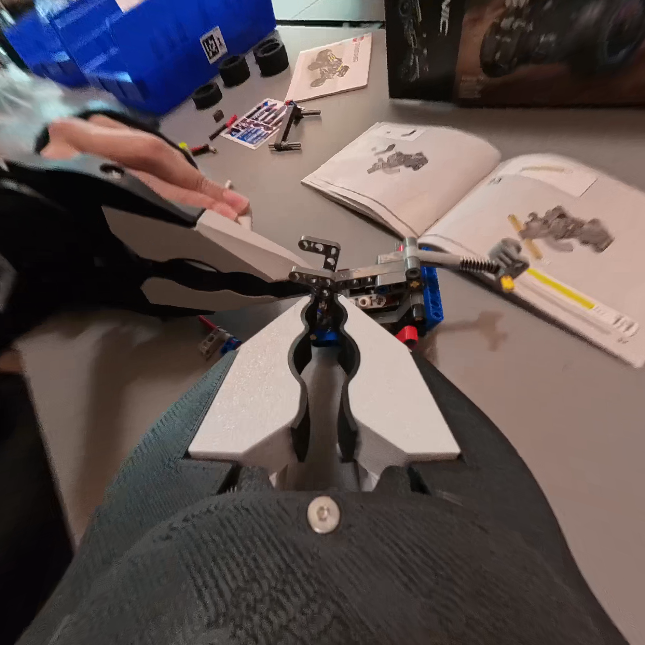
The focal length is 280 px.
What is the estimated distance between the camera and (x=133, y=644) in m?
0.04

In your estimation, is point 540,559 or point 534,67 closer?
point 540,559

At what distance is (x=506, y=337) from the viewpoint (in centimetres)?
15.4

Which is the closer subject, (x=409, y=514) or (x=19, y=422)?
(x=409, y=514)

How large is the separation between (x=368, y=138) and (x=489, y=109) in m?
0.11

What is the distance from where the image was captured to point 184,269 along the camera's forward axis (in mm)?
158

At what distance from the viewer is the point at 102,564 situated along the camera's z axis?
4.7 cm

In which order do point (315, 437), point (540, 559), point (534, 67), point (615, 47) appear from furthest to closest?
point (534, 67) → point (615, 47) → point (315, 437) → point (540, 559)

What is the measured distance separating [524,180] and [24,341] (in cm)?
43.8

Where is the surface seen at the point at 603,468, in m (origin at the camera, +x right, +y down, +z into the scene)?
(0.121, 0.063, 0.118)

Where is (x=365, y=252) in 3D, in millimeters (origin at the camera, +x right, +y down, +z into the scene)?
(32, -53, 208)

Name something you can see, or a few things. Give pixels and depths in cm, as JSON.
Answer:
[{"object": "open instruction booklet", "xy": [457, 208], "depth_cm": 19.8}, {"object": "toy-brick assembly", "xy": [403, 289], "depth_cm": 13.9}, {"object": "sticker sheet", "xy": [258, 123], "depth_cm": 34.3}, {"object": "blue bin", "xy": [137, 48], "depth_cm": 36.5}, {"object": "grey table", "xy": [492, 403], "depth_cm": 14.0}]

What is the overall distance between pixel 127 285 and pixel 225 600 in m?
0.17

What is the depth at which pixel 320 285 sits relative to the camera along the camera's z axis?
14.5cm

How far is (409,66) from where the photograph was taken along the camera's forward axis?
25.6 cm

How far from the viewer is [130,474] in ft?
0.19

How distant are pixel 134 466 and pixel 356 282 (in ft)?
0.38

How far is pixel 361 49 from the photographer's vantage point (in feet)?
1.18
